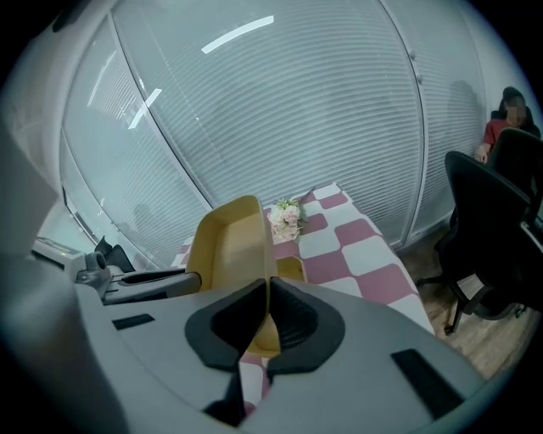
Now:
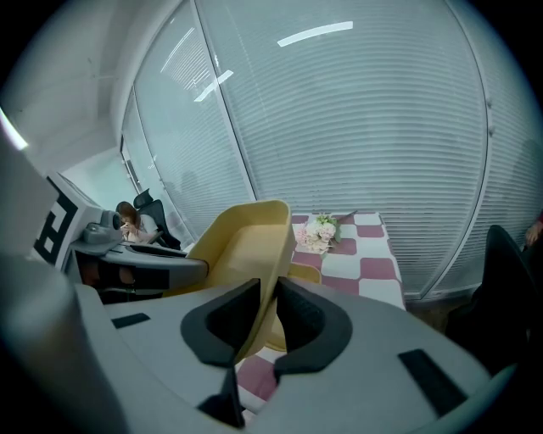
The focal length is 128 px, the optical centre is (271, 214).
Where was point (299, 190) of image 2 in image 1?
[254, 189]
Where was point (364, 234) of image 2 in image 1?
[328, 205]
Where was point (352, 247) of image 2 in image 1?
[322, 221]
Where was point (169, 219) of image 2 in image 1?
[135, 263]
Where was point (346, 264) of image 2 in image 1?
[322, 240]
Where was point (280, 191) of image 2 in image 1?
[237, 196]
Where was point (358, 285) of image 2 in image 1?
[342, 254]
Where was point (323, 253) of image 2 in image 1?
[296, 237]
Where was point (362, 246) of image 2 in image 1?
[331, 216]
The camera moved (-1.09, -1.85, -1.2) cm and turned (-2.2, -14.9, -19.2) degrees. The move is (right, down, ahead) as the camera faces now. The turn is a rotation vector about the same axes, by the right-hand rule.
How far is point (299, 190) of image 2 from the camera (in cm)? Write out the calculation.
Same point in image 1: (254, 189)
Lens distortion: small
Without the rotation = (254, 189) rotated by (2.2, 14.9, 19.2) degrees = (297, 185)
Parallax in y = 185 − 190 = -5 px, too small to triangulate
Estimated depth ≈ 54.4 cm
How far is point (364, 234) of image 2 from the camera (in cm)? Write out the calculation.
Same point in image 1: (328, 205)
Lens distortion: too large to triangulate
Estimated depth ≈ 33.5 cm
